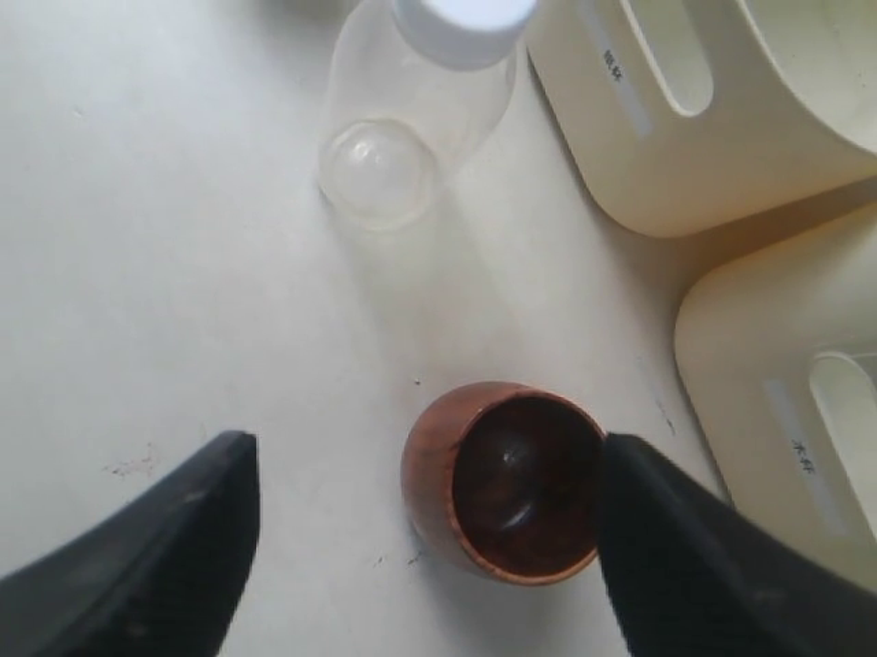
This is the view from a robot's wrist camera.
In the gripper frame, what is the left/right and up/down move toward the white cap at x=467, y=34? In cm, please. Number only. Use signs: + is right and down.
(1.0, -7.5)
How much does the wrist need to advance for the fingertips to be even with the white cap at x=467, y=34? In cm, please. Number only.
9.0
